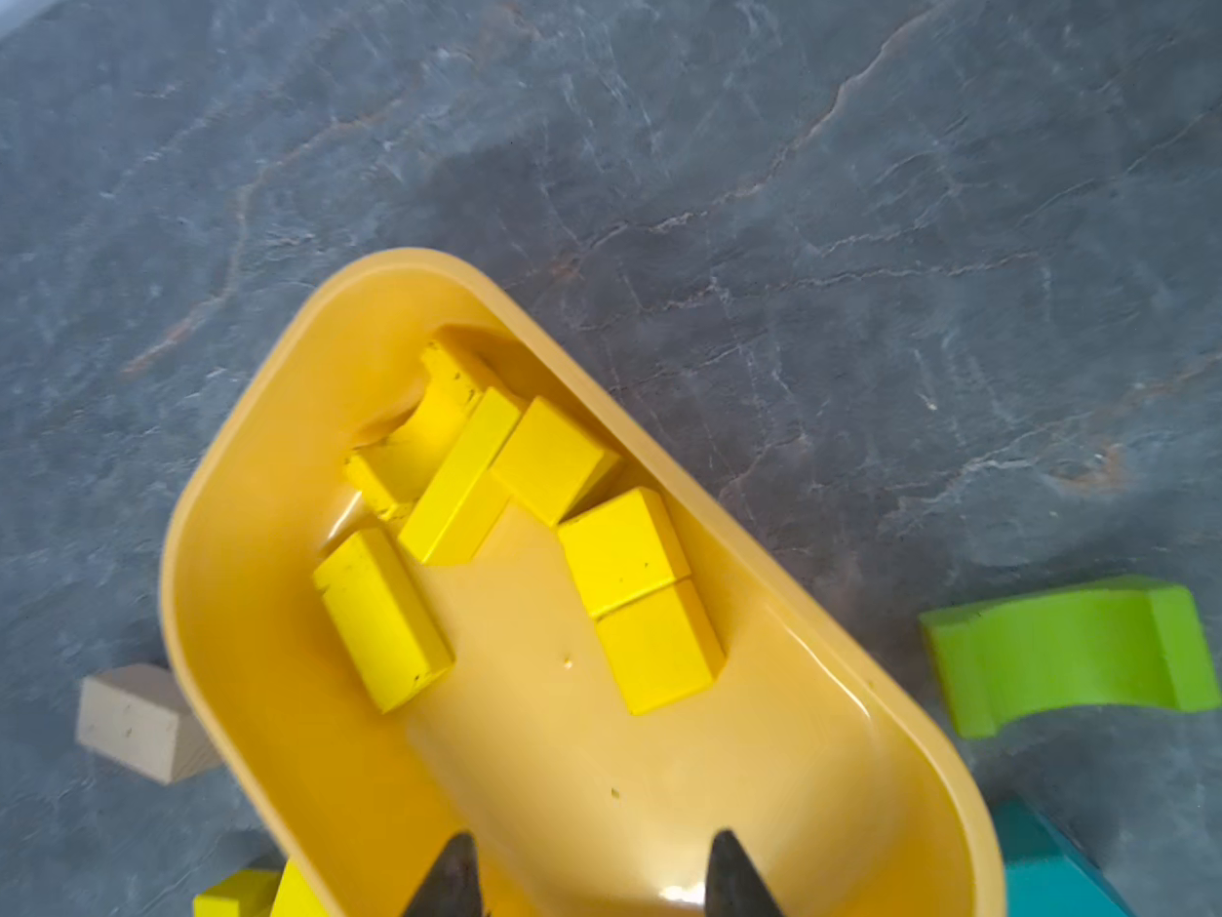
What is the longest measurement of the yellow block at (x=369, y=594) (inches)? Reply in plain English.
Along its longest axis, the yellow block at (x=369, y=594) measures 2.4 inches.
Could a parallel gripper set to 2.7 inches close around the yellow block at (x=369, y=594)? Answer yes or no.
yes
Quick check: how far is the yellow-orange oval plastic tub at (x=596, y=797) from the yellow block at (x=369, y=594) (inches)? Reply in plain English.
The actual distance between the yellow-orange oval plastic tub at (x=596, y=797) and the yellow block at (x=369, y=594) is close to 4.3 inches.
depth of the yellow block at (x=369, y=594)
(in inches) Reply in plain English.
The camera depth at the yellow block at (x=369, y=594) is 9.9 inches.
